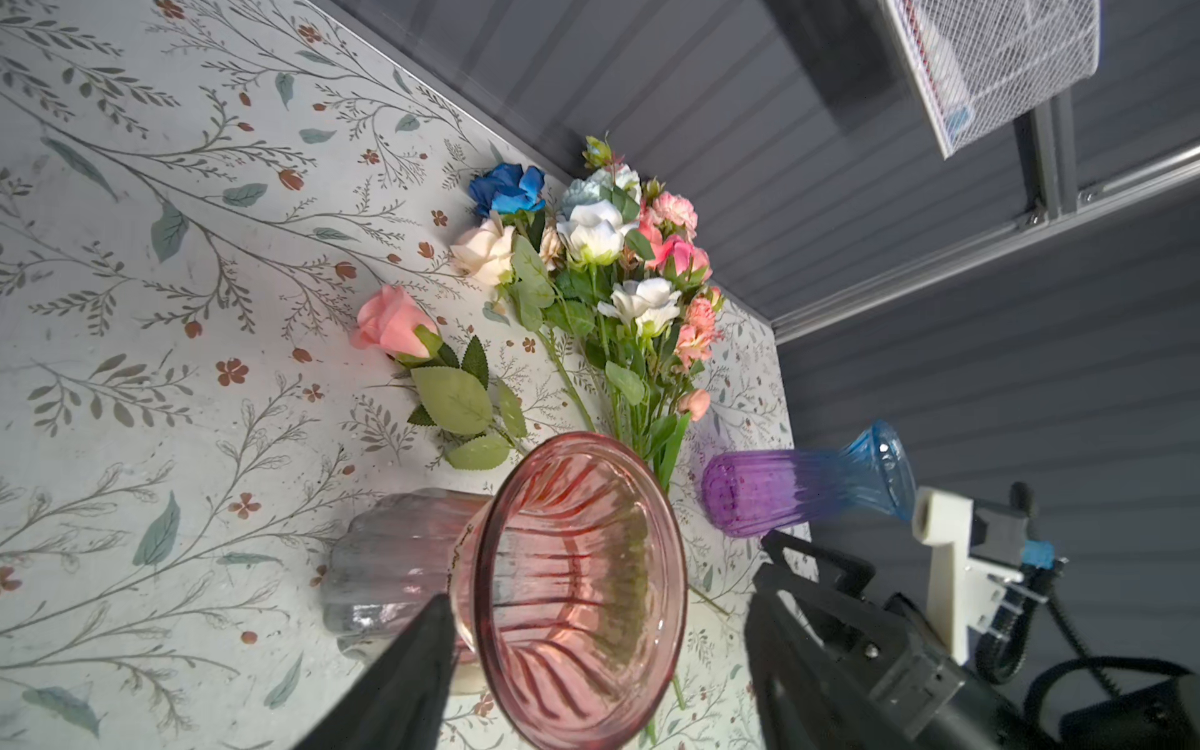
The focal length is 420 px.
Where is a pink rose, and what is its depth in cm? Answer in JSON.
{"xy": [389, 316], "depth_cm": 29.8}
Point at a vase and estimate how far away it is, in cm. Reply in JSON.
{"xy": [764, 490], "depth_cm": 51.2}
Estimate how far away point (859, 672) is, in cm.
22.6
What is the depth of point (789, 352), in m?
0.938
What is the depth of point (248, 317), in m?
0.281
